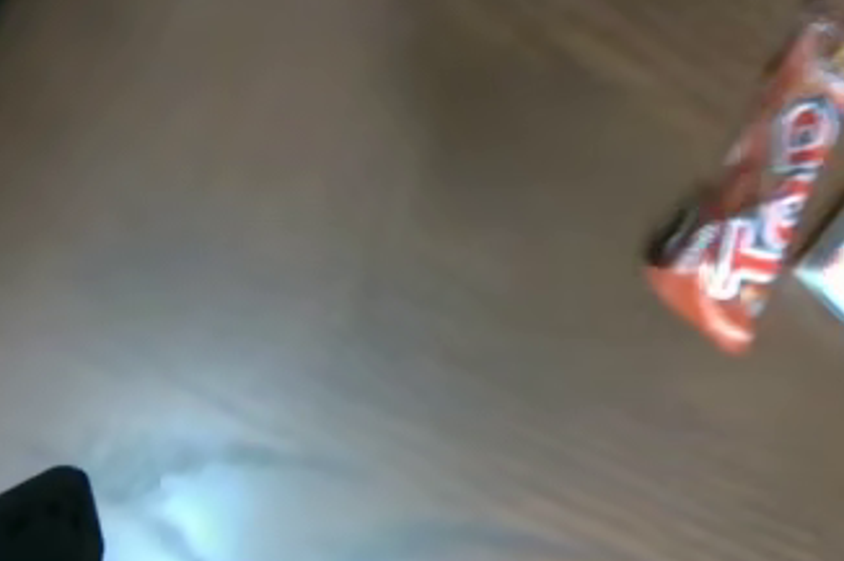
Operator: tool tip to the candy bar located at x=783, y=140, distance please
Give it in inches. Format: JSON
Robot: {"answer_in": 11.1}
